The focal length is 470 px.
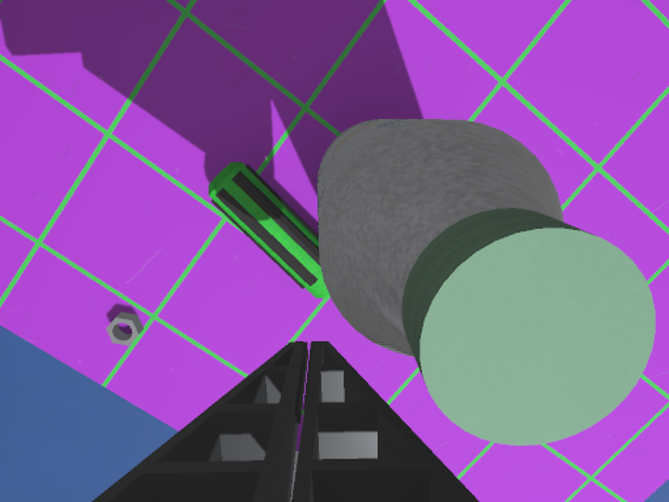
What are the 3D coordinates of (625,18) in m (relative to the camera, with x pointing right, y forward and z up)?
(0.119, 0.195, 0.095)

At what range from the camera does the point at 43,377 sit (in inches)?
8.98

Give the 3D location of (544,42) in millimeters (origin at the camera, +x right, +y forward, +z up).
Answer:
(87, 196, 86)

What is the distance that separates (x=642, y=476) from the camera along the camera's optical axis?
25.7cm

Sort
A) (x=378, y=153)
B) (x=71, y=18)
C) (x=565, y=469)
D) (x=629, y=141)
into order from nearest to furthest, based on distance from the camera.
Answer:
1. (x=378, y=153)
2. (x=71, y=18)
3. (x=629, y=141)
4. (x=565, y=469)

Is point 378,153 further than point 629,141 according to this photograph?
No

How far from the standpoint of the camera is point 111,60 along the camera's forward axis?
0.628ft

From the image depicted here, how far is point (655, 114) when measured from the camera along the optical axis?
0.205 m

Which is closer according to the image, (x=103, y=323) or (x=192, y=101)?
(x=192, y=101)

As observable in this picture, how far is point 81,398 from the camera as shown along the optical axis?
0.232 meters

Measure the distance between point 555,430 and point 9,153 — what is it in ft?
0.737

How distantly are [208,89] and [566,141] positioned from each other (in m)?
0.155

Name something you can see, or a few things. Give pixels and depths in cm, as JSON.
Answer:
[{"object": "screwdriver", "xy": [269, 224], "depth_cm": 19.1}, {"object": "nut", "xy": [122, 336], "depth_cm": 22.0}, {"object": "bottle", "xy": [488, 285], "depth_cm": 5.7}]

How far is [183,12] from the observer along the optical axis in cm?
18.8

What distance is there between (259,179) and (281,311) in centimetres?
6.5

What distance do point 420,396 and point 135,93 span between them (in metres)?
0.191

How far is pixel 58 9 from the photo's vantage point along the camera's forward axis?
0.186 m

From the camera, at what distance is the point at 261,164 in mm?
205
